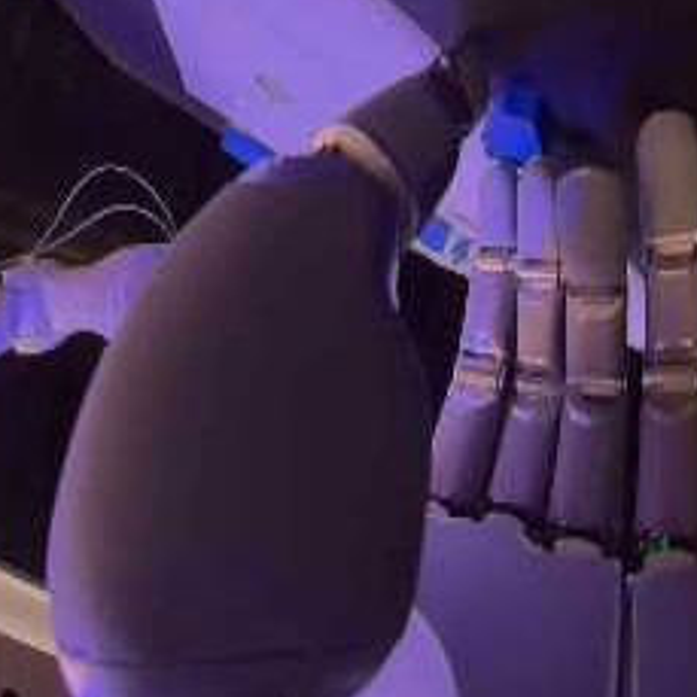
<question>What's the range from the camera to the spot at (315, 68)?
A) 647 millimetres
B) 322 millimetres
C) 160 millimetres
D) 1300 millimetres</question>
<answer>C</answer>
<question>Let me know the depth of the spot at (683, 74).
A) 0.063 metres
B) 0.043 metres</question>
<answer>A</answer>
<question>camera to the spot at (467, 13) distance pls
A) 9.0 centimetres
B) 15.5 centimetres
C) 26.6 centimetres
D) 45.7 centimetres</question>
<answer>A</answer>
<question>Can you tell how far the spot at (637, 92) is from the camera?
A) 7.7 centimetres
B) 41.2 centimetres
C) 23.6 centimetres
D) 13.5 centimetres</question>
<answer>A</answer>
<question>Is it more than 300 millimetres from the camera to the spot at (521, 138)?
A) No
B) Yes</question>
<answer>A</answer>
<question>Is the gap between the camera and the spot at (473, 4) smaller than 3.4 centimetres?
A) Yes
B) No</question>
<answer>B</answer>
